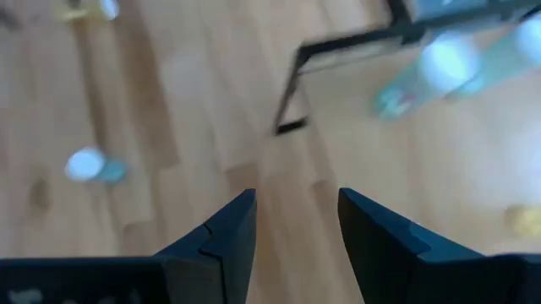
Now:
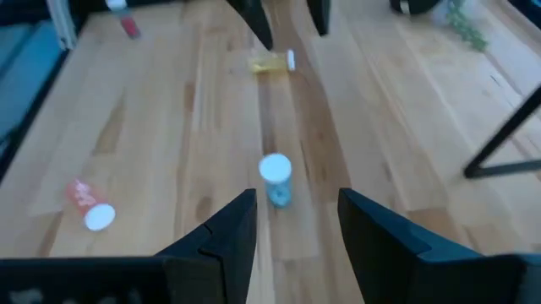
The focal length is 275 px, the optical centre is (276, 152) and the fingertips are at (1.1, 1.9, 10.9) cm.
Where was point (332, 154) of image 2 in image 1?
[162, 123]
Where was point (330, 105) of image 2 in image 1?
[158, 64]
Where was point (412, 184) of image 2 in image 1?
[232, 146]
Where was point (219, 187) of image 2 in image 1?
[51, 169]
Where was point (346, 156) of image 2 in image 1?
[174, 124]
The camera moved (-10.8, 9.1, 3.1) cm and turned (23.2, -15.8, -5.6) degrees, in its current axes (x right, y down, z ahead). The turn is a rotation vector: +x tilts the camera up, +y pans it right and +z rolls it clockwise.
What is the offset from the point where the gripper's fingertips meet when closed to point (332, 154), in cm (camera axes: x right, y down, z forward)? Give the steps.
Same point in image 1: (162, 123)
Lens distortion: small
Without the rotation = (162, 123) rotated by (-23.2, 15.8, 5.6) degrees = (240, 228)
Shift in x = 240 - 332 = -92 px
Pixels from centre = 240 - 276 = -36 px
Depth = (focal length * move right - pixels from centre * move ahead) / shift = (275 * (-10.8) - (-36) * 3.1) / (-92) = (-2970 - (-111.6)) / (-92) = -2858.4 / (-92) = 31.1 cm
Right of the camera = (x - centre x) * depth / focal length = (332 - 276) * 31.1 / 275 = 6.3 cm
Down from the camera = (y - centre y) * depth / focal length = (154 - 152) * 31.1 / 275 = 0.2 cm
Offset = (right, down, depth) - fingertips = (6.3, 0.2, 31.1) - (1.1, 1.9, 10.9) = (5.2, -1.7, 20.2) cm
Between the fingers? no
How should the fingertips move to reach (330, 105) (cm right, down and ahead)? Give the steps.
Same point in image 1: (158, 64)
Lens distortion: small
Without the rotation = (158, 64) rotated by (-23.2, 15.8, 5.6) degrees = (247, 174)
Shift in x = 247 - 330 = -83 px
Pixels from centre = 247 - 276 = -29 px
Depth = (focal length * move right - pixels from centre * move ahead) / shift = (275 * (-10.8) - (-29) * 3.1) / (-83) = (-2970 - (-89.9)) / (-83) = -2880.1 / (-83) = 34.7 cm
Right of the camera = (x - centre x) * depth / focal length = (330 - 276) * 34.7 / 275 = 6.8 cm
Down from the camera = (y - centre y) * depth / focal length = (105 - 152) * 34.7 / 275 = -5.9 cm
Offset = (right, down, depth) - fingertips = (6.8, -5.9, 34.7) - (1.1, 1.9, 10.9) = (5.7, -7.8, 23.8) cm
Between the fingers? no
